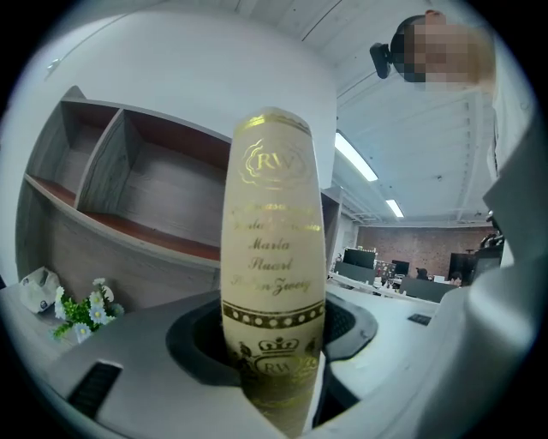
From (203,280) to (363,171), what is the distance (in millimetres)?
2396

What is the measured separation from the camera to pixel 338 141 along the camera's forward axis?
55.88 inches

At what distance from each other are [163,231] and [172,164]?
0.574 feet

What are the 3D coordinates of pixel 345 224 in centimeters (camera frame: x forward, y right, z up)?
(419.7, 248.1, -18.4)

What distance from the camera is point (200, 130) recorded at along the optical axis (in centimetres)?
18.8

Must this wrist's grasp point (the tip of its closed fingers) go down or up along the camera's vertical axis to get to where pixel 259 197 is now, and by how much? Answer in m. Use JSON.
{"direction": "up", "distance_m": 0.064}

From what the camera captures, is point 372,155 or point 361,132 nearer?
point 361,132

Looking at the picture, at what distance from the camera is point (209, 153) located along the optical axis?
26.0cm

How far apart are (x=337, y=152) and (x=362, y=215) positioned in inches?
115.91

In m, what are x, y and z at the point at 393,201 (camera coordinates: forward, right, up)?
(2.391, 2.788, 0.401)

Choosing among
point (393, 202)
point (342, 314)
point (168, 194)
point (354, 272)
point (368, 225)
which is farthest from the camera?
point (368, 225)

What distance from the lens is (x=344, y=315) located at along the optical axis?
56 mm

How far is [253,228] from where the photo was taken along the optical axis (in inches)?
2.37

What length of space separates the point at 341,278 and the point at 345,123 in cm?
259.0

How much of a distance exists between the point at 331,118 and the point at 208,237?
82.4 cm

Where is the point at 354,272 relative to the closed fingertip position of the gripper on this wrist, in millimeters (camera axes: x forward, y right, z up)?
(1892, 1428, -902)

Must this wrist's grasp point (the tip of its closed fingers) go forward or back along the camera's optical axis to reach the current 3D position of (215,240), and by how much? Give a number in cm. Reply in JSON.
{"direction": "forward", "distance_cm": 21.2}

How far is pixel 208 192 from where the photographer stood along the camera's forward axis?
0.316 m

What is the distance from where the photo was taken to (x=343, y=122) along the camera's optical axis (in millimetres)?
1466

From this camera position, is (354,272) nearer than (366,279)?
No

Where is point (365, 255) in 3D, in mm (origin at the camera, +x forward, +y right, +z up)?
(1984, 1613, -660)

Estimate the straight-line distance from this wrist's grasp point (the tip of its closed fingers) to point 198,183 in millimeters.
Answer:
320

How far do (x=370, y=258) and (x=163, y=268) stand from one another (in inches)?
102.18

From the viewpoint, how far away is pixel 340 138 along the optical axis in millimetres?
1366

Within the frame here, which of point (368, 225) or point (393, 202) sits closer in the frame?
point (393, 202)

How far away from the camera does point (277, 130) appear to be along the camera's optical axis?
0.211 feet

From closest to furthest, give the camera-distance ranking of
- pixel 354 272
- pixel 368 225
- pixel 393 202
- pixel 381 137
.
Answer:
pixel 381 137 < pixel 354 272 < pixel 393 202 < pixel 368 225
